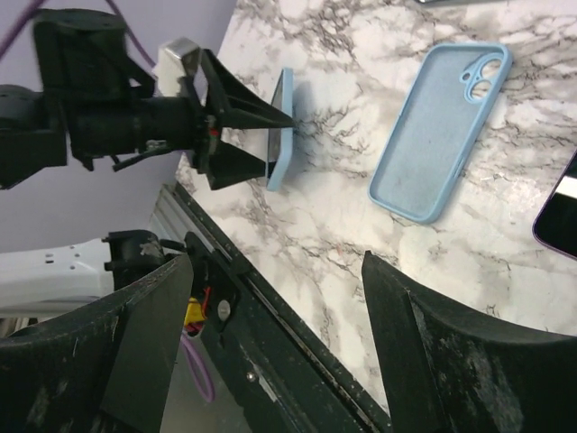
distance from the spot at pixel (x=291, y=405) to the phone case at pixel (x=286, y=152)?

27.5 cm

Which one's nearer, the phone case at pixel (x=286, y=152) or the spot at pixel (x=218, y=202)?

The phone case at pixel (x=286, y=152)

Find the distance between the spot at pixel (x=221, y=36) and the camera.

68.6 cm

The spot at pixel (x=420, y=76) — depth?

32.1 cm

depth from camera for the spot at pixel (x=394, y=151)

33.4 cm

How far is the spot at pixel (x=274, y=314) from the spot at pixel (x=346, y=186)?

18.1 cm

